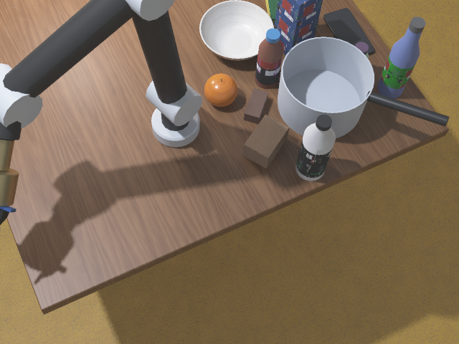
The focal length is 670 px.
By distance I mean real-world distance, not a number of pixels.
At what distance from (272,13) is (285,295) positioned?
89.4 cm

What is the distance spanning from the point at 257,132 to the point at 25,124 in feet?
1.611

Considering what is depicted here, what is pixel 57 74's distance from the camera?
1.118m

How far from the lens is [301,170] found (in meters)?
1.424

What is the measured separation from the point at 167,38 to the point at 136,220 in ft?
1.351

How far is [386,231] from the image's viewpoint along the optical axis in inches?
86.13

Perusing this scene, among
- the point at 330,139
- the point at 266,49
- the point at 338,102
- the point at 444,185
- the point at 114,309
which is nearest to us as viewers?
the point at 330,139

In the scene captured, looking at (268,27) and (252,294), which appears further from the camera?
(252,294)

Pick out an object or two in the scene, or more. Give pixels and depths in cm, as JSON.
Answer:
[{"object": "bowl", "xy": [234, 29], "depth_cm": 162.7}, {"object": "block", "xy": [255, 106], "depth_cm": 149.8}]

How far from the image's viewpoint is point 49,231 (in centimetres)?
136.8

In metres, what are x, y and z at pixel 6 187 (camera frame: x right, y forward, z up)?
(-0.388, 1.170, -0.027)

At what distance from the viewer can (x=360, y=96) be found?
1539 millimetres

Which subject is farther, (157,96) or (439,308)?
(439,308)

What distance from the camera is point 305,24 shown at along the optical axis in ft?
4.955

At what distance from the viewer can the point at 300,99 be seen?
1539mm

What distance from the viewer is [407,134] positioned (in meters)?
1.510

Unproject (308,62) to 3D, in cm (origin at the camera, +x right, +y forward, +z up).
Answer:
(18.3, 155.3, 25.3)

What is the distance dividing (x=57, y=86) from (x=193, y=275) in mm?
810
